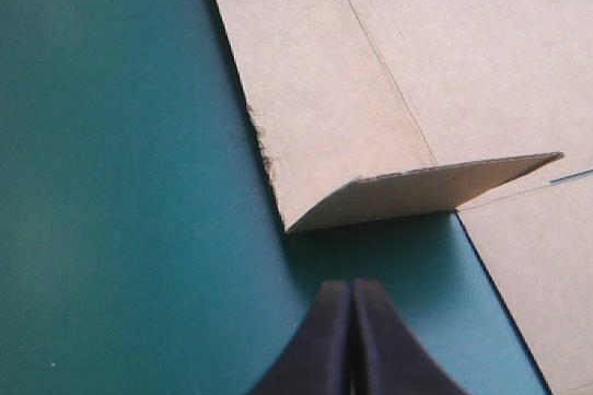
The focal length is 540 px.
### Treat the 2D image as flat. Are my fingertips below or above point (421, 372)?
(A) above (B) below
(A) above

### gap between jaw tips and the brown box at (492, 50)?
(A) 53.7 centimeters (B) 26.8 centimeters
(B) 26.8 centimeters

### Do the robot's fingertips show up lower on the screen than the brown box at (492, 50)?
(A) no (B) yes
(B) yes

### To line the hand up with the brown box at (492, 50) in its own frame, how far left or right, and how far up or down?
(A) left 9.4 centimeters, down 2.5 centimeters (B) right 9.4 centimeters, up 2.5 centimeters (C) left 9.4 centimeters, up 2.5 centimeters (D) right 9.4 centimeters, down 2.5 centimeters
(B) right 9.4 centimeters, up 2.5 centimeters

